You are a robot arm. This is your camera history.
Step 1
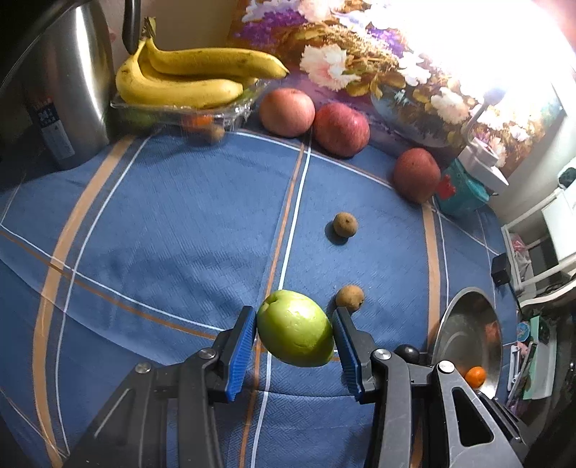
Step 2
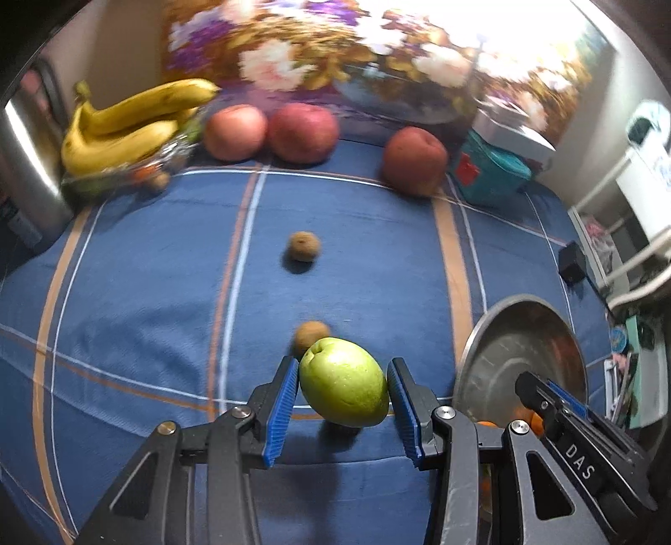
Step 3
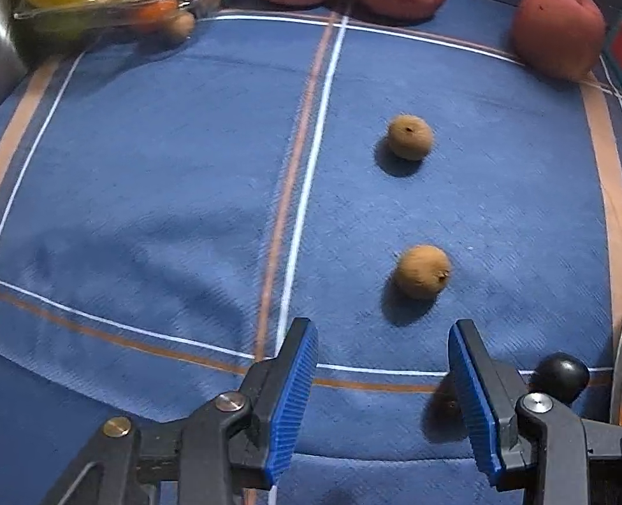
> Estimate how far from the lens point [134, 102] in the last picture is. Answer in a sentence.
The estimated depth of point [134, 102] in the last picture from the camera is 23.0 cm.
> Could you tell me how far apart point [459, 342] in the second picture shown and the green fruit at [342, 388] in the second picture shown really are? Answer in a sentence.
Point [459, 342] in the second picture shown and the green fruit at [342, 388] in the second picture shown are 15.7 cm apart.
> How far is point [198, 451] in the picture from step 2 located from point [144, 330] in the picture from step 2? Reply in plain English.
Straight-line distance, point [198, 451] in the picture from step 2 to point [144, 330] in the picture from step 2: 15.6 cm.
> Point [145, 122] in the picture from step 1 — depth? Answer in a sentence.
Relative to the camera, point [145, 122] in the picture from step 1 sits at a depth of 19.0 cm.
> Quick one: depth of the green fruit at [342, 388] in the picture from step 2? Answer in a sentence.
By my estimate, the green fruit at [342, 388] in the picture from step 2 is 10.0 cm from the camera.
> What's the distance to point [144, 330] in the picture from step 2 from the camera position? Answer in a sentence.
Point [144, 330] in the picture from step 2 appears at a camera distance of 16.4 cm.
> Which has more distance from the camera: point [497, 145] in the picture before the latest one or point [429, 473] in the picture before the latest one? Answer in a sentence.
Comparing point [497, 145] in the picture before the latest one and point [429, 473] in the picture before the latest one, the more distant object is point [497, 145] in the picture before the latest one.
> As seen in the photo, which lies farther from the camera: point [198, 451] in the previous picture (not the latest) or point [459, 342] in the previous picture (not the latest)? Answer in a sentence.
Between point [198, 451] in the previous picture (not the latest) and point [459, 342] in the previous picture (not the latest), the one lying at greater depth is point [459, 342] in the previous picture (not the latest).
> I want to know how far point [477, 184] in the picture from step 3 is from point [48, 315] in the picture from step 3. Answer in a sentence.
Taking depth into account, point [477, 184] in the picture from step 3 and point [48, 315] in the picture from step 3 are 26.3 cm apart.
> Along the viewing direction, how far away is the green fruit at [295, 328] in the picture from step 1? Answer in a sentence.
The distance from the camera to the green fruit at [295, 328] in the picture from step 1 is 10.1 cm.
